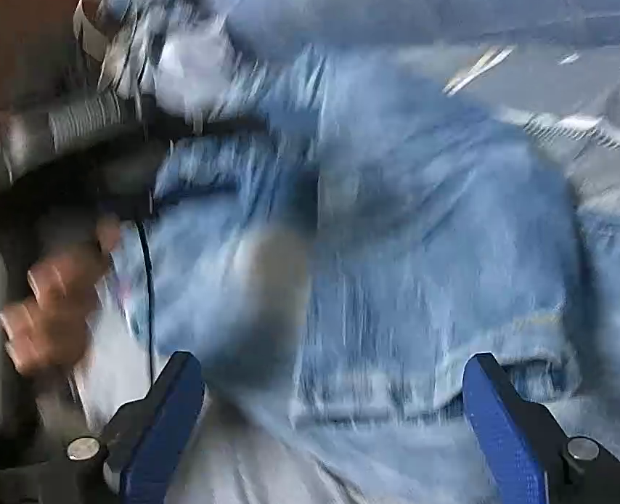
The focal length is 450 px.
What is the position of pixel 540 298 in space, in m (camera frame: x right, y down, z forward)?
(0.102, 0.021, 0.180)

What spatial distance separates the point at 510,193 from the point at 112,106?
0.205 m

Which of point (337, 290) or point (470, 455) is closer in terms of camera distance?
point (470, 455)

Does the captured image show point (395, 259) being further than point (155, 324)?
No

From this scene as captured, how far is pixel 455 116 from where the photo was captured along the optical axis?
11.33 inches

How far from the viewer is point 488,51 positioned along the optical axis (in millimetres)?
358

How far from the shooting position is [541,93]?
27.2 cm

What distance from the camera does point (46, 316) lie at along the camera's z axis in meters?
0.176

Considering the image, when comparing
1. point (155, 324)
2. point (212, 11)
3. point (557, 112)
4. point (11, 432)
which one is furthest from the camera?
point (212, 11)

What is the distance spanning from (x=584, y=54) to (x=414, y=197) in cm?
19.9

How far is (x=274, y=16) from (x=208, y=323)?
1.349 ft

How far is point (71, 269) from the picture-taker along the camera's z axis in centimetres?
18.5

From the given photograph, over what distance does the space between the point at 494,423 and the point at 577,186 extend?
16.5 centimetres

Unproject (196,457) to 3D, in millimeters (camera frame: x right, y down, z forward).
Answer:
(-80, 142, 282)

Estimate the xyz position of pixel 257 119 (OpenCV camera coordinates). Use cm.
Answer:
(-2.6, -6.4, 20.9)

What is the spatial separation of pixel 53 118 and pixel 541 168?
0.247m

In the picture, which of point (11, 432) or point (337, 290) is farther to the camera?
point (337, 290)

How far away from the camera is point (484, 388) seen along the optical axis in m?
0.101

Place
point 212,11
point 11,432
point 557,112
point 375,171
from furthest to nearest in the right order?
point 212,11 → point 375,171 → point 557,112 → point 11,432

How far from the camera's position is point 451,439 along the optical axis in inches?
7.03

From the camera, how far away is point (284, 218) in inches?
13.74

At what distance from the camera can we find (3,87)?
24.38 inches

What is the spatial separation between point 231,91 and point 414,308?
46.7cm
